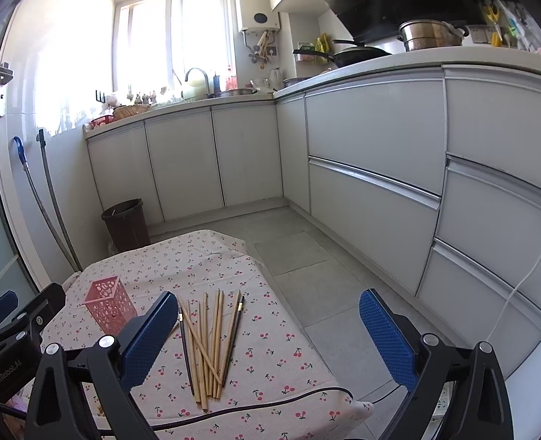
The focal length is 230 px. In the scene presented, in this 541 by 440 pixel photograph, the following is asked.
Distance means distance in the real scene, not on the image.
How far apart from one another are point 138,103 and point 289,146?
1.320m

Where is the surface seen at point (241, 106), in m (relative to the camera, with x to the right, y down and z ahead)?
(-0.171, -0.683, 1.235)

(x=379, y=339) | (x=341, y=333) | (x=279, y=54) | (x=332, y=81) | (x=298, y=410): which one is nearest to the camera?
(x=379, y=339)

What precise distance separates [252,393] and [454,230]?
547 millimetres

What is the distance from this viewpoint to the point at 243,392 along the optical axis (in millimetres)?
246

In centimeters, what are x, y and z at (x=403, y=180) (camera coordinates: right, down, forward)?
(37.7, -11.5, 55.7)

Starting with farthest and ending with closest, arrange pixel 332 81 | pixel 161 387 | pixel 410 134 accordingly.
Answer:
1. pixel 332 81
2. pixel 410 134
3. pixel 161 387

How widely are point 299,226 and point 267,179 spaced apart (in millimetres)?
389

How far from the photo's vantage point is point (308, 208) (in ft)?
3.977

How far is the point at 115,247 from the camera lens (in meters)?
1.032

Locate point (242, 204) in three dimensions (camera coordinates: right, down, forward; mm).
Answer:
(-185, -105, 1471)

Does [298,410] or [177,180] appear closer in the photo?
[298,410]

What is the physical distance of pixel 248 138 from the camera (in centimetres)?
132.0

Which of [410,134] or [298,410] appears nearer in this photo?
[298,410]

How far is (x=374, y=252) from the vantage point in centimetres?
75.8

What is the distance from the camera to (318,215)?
3.716ft

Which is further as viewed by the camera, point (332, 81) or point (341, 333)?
point (332, 81)

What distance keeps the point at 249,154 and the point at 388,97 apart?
0.969 metres

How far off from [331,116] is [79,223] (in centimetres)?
127.1

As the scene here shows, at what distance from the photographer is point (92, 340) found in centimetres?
30.7

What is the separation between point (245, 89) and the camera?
135.7 cm

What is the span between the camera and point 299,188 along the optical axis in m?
1.275

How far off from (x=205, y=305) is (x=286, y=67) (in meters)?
1.852
